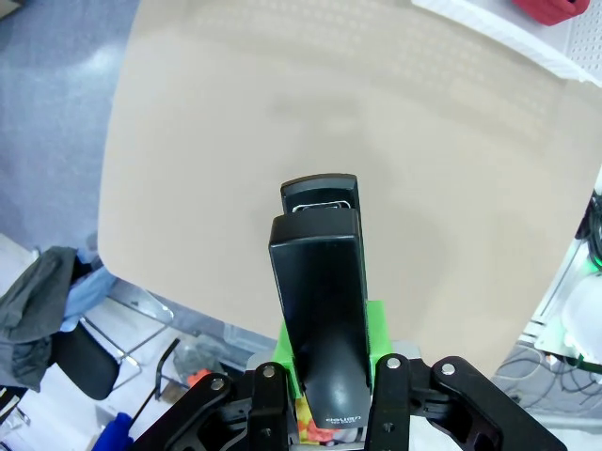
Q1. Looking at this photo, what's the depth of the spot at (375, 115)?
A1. 32.9 centimetres

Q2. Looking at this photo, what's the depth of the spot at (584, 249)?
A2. 45.0 centimetres

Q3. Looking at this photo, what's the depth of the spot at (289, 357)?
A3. 11.6 centimetres

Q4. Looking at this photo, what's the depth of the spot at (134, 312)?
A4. 160.4 centimetres

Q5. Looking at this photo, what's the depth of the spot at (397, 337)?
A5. 40.9 centimetres

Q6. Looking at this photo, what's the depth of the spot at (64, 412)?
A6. 225.8 centimetres

